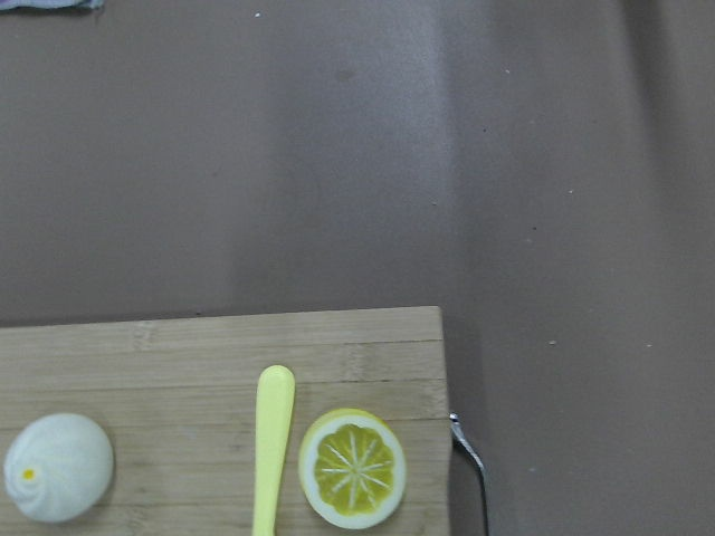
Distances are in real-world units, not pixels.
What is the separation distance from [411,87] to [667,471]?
0.930ft

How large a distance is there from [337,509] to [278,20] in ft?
1.073

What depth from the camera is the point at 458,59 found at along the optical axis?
1.155ft

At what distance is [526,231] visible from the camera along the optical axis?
0.327m

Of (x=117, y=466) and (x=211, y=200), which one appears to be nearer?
(x=117, y=466)

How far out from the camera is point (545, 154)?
1.095 ft

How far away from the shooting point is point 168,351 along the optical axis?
32.2cm

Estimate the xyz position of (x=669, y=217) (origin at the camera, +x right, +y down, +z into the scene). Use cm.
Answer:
(19.1, -3.0, 31.8)

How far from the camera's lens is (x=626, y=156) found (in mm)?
327

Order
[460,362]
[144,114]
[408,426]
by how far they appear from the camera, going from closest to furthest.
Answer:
[408,426]
[460,362]
[144,114]

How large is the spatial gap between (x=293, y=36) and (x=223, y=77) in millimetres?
58

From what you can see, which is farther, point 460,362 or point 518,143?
point 518,143

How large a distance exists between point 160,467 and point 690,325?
0.327 m

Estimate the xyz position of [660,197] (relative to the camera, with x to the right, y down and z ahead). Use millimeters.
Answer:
(188, -43, 320)

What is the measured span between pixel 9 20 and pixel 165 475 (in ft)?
1.200

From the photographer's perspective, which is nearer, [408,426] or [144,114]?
[408,426]

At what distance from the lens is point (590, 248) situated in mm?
320

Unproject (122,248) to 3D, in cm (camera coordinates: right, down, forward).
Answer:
(-16.3, -1.2, 35.6)

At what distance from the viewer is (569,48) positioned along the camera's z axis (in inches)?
13.56

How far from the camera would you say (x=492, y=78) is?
0.347 metres

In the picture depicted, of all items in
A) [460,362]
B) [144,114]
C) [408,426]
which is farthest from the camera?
[144,114]

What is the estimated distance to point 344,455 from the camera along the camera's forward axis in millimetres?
282

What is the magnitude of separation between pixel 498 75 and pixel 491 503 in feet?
0.888
